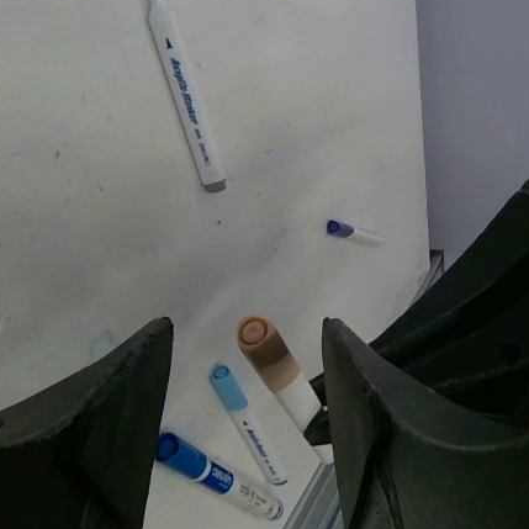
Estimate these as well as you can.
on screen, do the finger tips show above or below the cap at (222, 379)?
Above
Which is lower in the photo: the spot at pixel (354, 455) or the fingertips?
The spot at pixel (354, 455)
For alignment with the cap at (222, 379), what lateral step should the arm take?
0.022 m left
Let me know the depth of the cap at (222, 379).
About 0.278 m
